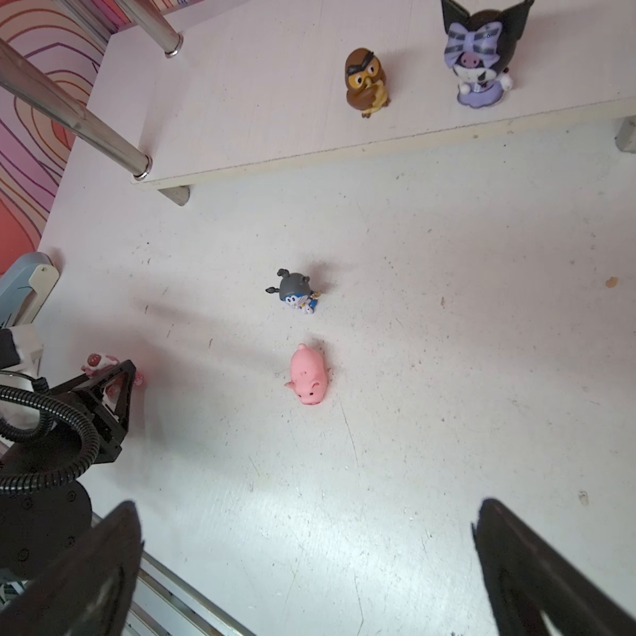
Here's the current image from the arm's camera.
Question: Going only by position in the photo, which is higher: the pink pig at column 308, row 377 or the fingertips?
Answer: the pink pig at column 308, row 377

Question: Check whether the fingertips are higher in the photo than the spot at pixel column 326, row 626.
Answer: yes

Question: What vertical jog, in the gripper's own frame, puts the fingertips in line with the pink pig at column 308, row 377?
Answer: 9.7cm down

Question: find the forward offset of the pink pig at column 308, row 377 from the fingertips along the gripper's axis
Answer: 19.7cm

